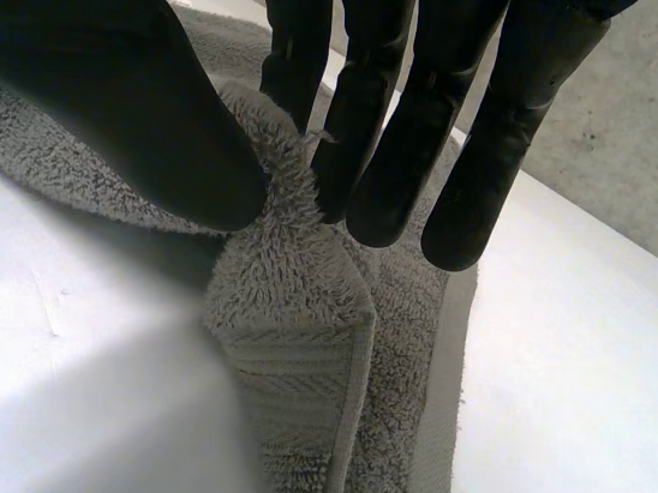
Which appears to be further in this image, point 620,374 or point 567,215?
point 567,215

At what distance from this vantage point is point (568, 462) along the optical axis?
0.218 meters

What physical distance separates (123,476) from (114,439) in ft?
0.037

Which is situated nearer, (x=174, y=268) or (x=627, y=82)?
(x=174, y=268)

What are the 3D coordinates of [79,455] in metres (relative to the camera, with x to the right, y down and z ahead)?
(-0.070, 0.059, 0.127)

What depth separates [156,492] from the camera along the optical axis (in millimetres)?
129

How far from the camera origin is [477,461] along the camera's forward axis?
0.631ft

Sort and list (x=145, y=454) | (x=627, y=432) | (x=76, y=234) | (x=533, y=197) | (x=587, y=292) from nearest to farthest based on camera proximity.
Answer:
(x=145, y=454)
(x=76, y=234)
(x=627, y=432)
(x=587, y=292)
(x=533, y=197)

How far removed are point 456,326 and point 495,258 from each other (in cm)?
12.1

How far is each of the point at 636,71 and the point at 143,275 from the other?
1.974 ft

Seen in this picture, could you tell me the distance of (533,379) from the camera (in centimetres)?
25.4

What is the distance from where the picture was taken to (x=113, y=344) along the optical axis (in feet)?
0.510

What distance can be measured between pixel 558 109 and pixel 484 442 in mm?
525

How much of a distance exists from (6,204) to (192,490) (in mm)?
131

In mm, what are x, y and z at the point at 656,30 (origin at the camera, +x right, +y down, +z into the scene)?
(359, -237, 537)

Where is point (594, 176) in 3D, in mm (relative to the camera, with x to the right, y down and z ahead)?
(330, -86, 601)

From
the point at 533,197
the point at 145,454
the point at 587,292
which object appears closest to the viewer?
the point at 145,454

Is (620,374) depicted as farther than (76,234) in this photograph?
Yes

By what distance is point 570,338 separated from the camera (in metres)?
0.308

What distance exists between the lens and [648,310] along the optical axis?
16.64 inches

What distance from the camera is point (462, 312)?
26.2 centimetres

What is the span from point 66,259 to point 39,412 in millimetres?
61

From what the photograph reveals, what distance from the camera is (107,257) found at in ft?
0.594
